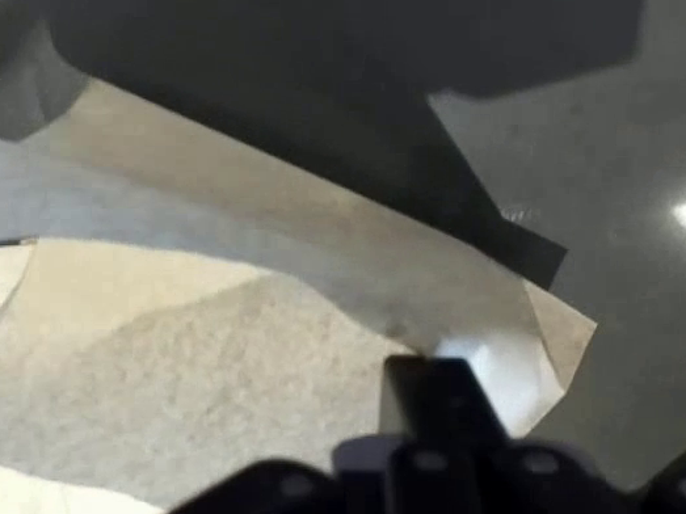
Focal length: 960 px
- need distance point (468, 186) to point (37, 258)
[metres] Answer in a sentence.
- Between point (468, 186) and point (37, 258), the distance is 0.139 m.
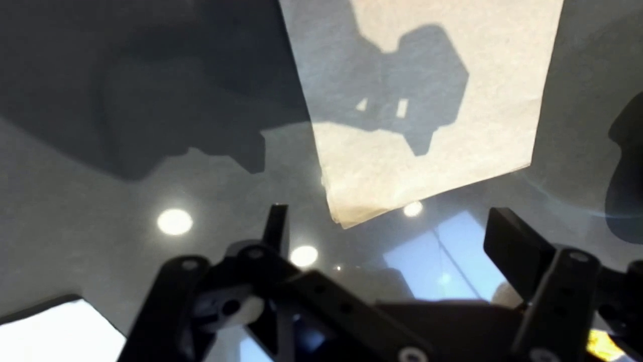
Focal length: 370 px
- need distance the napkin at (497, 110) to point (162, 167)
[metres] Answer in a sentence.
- Between the napkin at (497, 110) and point (162, 167), the distance is 0.184 m.
